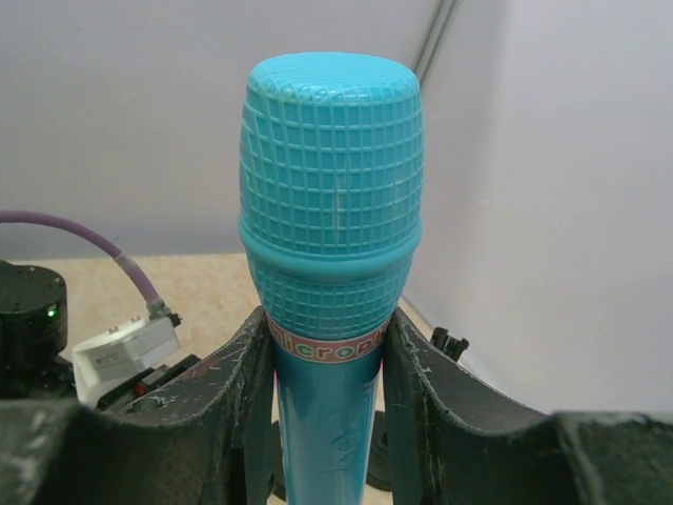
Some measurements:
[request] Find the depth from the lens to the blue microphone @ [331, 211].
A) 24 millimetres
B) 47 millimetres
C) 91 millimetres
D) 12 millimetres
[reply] C
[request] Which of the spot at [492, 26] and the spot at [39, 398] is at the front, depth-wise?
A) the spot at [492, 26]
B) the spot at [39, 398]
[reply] B
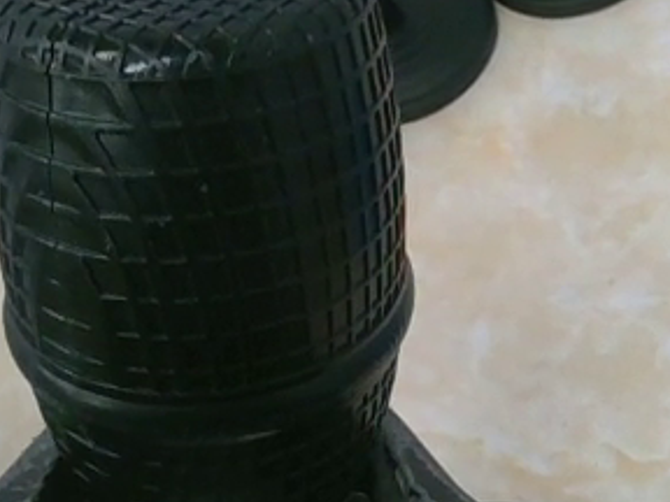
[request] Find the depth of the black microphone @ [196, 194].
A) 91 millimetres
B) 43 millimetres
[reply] A
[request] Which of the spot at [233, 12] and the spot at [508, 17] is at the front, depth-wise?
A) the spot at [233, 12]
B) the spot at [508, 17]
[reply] A
